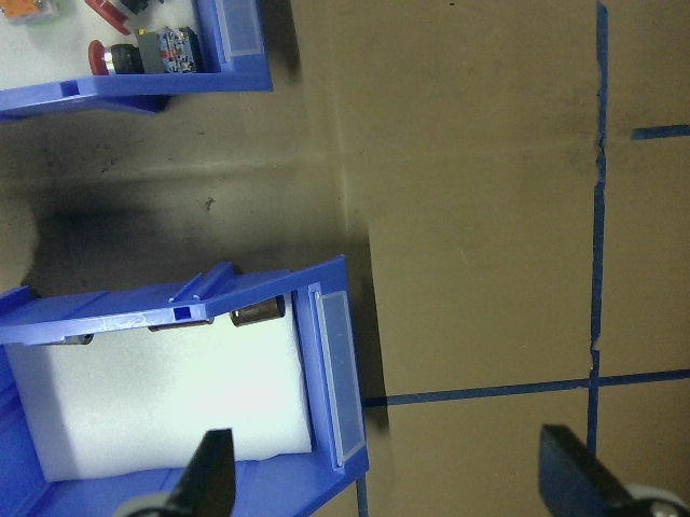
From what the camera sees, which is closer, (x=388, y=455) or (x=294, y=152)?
(x=294, y=152)

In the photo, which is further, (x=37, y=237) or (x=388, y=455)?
(x=388, y=455)

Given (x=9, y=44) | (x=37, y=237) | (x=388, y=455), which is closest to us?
(x=9, y=44)

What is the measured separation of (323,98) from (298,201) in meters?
0.093

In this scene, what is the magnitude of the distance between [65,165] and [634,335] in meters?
0.553

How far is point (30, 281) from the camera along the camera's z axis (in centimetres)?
45.9

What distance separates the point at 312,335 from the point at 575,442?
11.75 inches

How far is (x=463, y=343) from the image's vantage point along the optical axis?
48.2 centimetres

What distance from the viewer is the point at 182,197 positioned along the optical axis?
1.465 feet

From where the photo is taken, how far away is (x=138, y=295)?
0.404 meters

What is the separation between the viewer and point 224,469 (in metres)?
0.137

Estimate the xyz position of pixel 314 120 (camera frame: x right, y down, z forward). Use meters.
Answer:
(-0.031, -0.120, 0.436)

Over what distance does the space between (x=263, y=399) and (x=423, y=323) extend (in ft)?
0.540

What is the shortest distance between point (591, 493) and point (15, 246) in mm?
498

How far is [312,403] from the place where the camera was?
0.453 m

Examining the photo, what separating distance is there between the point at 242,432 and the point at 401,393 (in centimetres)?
15.6

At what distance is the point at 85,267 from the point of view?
458mm

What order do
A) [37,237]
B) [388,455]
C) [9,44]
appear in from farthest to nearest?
[388,455], [37,237], [9,44]

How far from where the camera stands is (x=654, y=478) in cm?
52.1

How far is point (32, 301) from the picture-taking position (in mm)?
453

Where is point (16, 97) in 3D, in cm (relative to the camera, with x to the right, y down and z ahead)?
(-20.2, -9.8, 30.1)

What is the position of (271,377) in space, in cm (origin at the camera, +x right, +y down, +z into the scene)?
(-7.1, 10.9, 45.4)

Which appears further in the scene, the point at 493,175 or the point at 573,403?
the point at 573,403
